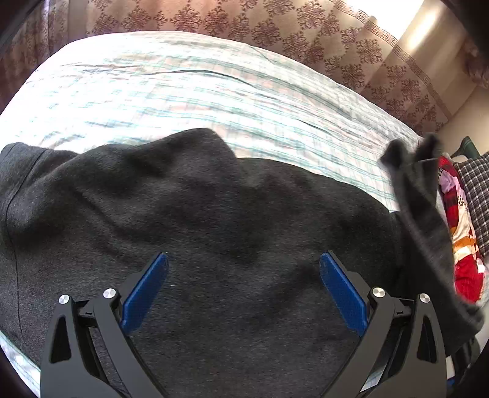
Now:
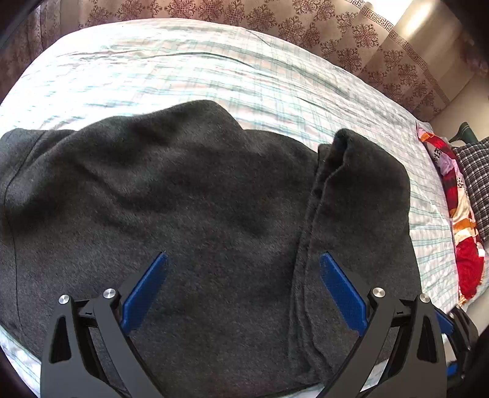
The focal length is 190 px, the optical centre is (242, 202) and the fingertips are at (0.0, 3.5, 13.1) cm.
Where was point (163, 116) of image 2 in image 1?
[159, 147]
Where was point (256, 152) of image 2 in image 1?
[251, 185]
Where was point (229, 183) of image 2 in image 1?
[223, 217]
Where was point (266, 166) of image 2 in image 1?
[262, 199]
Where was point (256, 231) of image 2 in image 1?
[249, 264]
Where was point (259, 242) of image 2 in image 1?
[251, 274]
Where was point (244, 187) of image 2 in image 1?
[238, 221]
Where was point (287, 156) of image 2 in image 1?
[285, 184]
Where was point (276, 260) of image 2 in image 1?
[267, 291]
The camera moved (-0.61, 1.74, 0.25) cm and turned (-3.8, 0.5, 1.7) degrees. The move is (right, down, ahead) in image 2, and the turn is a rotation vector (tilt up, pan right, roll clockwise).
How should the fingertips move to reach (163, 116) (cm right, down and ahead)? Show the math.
Match in image 1: (159, 147)
Lens distortion: too large to triangulate
Estimated depth ~ 14.1 cm
Right of the camera ~ -6.8 cm
Down from the camera ~ -7.4 cm
Offset = (right, down, depth) - fingertips = (-6.8, -7.4, 14.1) - (0.0, 3.5, 13.1) = (-6.8, -10.9, 1.0) cm
Would the fingertips close on that exact spot? no
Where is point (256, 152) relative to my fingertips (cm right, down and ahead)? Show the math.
Match in image 1: (251, 185)
Lens distortion: small
Without the rotation = (251, 185) rotated by (3.8, -0.5, -1.7) degrees = (249, 172)
Shift in y = 172 - 152 = 20 px
Pixels from centre = 172 - 202 = -30 px
Depth = (focal length * move down - pixels from centre * move ahead) / shift = (190 * 1.74 - (-30) * 0.25) / 20 = (330.6 - (-7.5)) / 20 = 338.1 / 20 = 16.9 cm
Right of the camera ~ 1.3 cm
Down from the camera ~ -4.6 cm
Offset = (right, down, depth) - fingertips = (1.3, -4.6, 16.9) - (0.0, 3.5, 13.1) = (1.3, -8.1, 3.8) cm
Would the fingertips close on that exact spot? no
